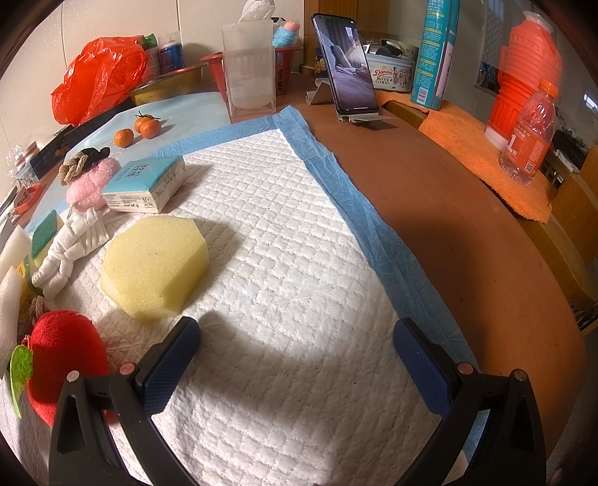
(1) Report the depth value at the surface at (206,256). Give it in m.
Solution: 0.124 m
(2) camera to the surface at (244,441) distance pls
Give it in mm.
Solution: 77 mm
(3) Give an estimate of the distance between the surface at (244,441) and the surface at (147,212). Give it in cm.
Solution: 17.2 cm
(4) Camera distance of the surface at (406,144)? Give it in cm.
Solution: 23.7 cm
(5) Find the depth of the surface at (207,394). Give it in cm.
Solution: 9.0 cm
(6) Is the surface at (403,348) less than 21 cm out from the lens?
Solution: yes
